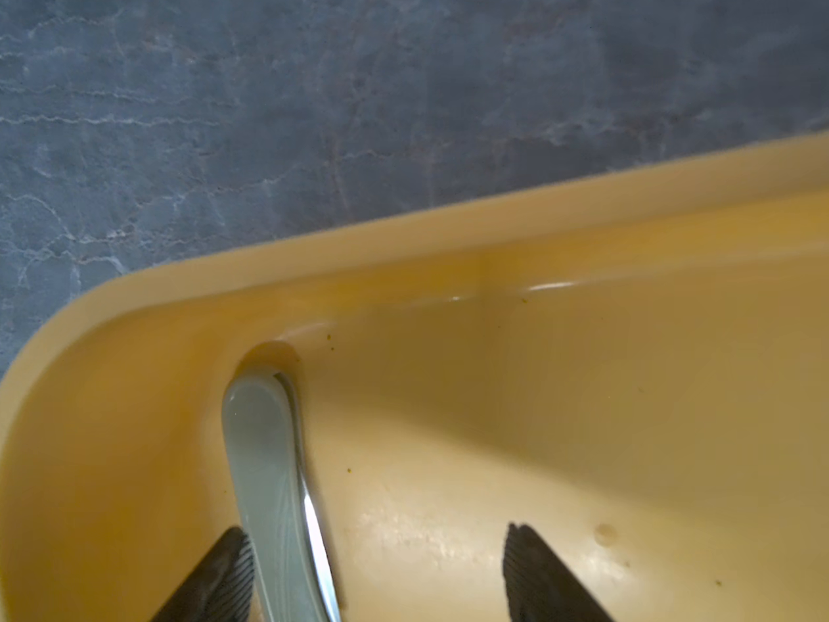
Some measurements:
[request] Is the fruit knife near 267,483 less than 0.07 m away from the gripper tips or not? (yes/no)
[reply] yes
